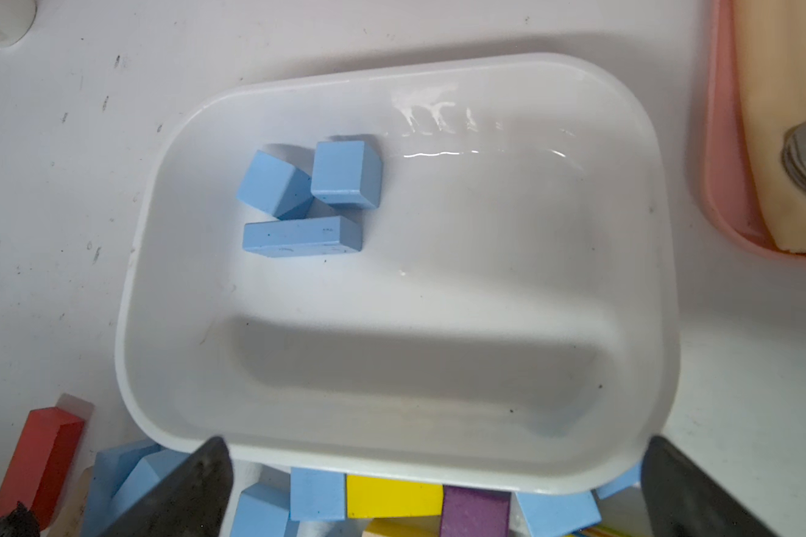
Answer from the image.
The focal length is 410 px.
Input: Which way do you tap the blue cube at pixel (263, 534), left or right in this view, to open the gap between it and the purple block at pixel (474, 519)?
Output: left
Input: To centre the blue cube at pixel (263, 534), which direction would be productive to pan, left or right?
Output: left
